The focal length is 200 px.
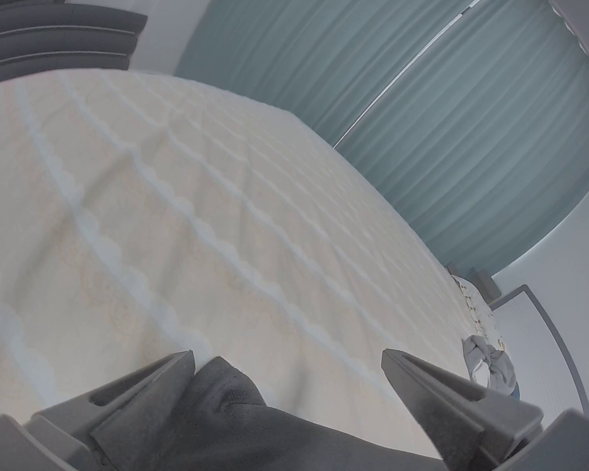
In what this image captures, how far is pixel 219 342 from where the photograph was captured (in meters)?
0.12

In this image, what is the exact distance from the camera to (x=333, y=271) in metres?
0.26

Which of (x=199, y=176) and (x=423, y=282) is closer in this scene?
(x=199, y=176)

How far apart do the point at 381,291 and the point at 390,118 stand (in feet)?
4.42

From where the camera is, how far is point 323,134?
4.554 feet

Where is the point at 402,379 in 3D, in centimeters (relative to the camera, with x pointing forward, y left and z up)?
(6.3, -4.4, -5.6)

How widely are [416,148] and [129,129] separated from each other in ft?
5.02

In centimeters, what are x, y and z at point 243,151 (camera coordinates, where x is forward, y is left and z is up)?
(32.6, 8.4, 14.1)

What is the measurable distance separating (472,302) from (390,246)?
1.02 m

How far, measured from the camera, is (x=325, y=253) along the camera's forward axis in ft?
0.89

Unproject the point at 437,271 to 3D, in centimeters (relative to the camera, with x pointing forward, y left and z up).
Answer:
(85.3, -68.6, -15.7)

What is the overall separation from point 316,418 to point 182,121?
39.9 cm

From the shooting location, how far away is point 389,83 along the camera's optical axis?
3.623 feet

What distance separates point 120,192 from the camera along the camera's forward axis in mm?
135

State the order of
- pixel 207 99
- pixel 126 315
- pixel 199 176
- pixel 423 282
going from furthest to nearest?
pixel 423 282 > pixel 207 99 > pixel 199 176 > pixel 126 315

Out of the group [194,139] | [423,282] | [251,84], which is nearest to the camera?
[194,139]

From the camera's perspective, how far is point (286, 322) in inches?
6.32

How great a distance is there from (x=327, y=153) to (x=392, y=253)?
1.808 ft

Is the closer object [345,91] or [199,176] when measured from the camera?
[199,176]

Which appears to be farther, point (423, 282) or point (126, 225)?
point (423, 282)

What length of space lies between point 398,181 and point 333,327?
145.1cm

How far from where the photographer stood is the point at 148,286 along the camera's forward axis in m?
0.11

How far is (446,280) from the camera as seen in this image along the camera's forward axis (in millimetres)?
910
